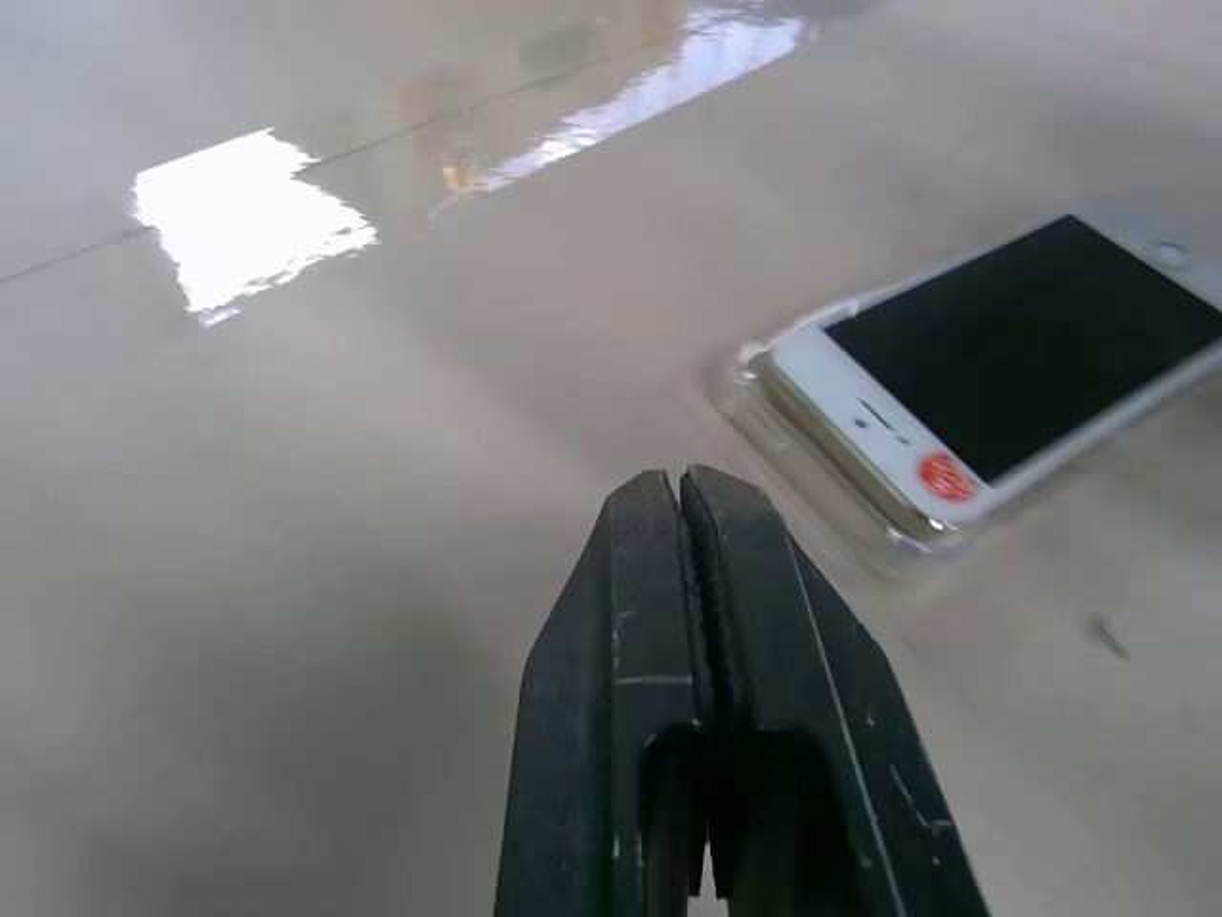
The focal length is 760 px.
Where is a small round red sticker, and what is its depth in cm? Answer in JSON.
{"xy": [944, 476], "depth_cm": 14.6}
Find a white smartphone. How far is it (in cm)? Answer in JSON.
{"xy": [948, 386], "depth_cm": 16.1}
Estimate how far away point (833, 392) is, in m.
0.16
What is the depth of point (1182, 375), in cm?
16.8
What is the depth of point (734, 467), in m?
0.15
